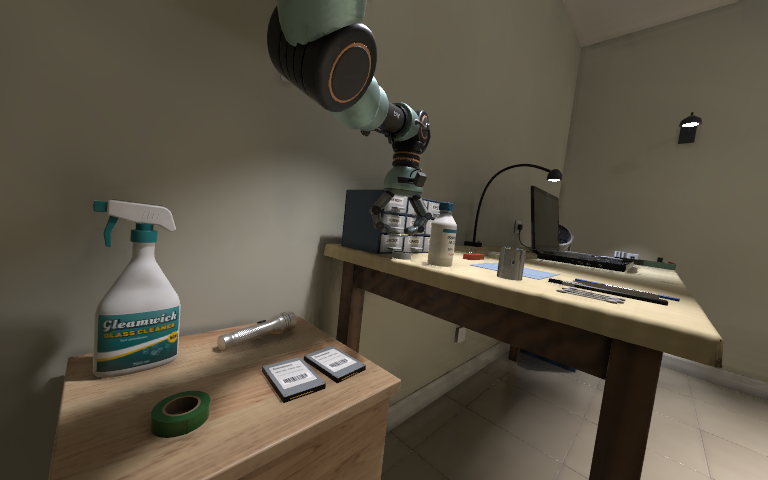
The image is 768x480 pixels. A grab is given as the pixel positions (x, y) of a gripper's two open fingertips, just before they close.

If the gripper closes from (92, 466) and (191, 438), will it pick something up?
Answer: No

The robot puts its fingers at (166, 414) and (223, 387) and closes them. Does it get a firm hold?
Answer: No

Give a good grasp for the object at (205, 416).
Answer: [[138, 427], [218, 407]]

